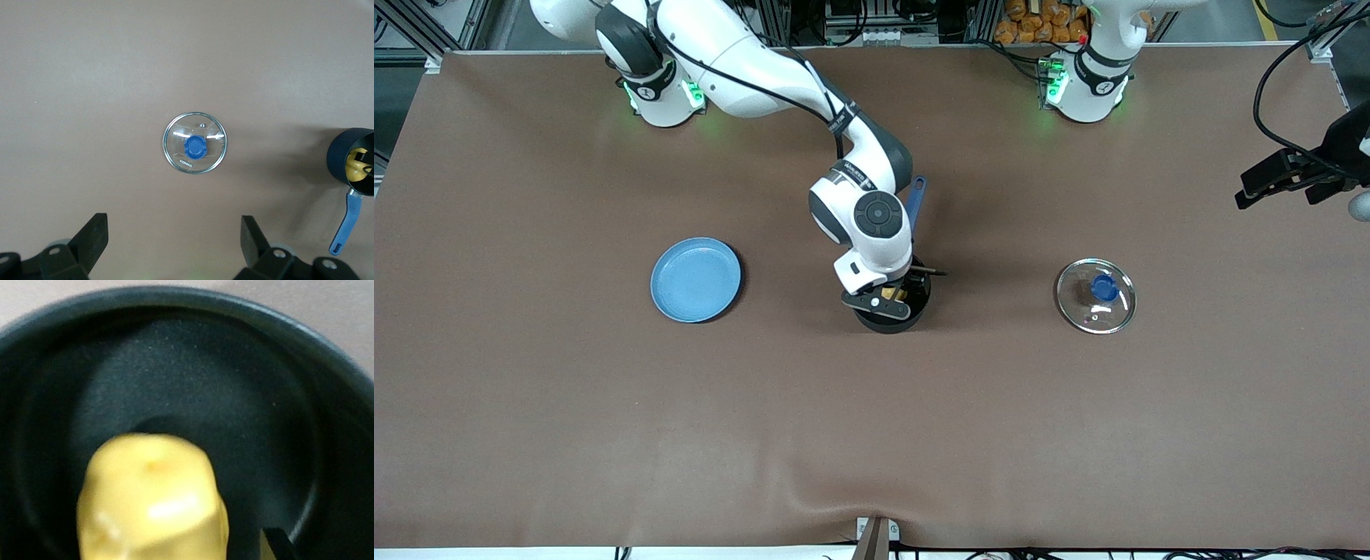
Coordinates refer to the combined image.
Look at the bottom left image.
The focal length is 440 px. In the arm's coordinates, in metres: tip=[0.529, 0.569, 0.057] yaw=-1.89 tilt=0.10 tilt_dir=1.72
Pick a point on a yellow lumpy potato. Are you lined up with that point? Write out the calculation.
Yellow lumpy potato: pixel (151, 549)
Where the gripper would land: (133, 528)
Offset right in the picture ≈ 0.007 m
Offset up in the picture ≈ -0.008 m
Picture right, in the arm's axes = (cos(yaw), sin(yaw)) = (cos(-1.89), sin(-1.89)) = (-0.314, -0.949)
Picture up, in the arm's axes = (-sin(yaw), cos(yaw)) = (0.949, -0.314)
Move = offset right × picture right + offset up × picture up = 0.007 × (-0.314, -0.949) + (-0.008) × (0.949, -0.314) = (-0.010, -0.004) m
Target = tip + move = (0.529, 0.569) + (-0.010, -0.004) = (0.519, 0.565) m
Distance to move = √((-0.010)² + (-0.004)²) = 0.011 m
Lined up (within 0.02 m)? 0.011 < 0.02, so yes
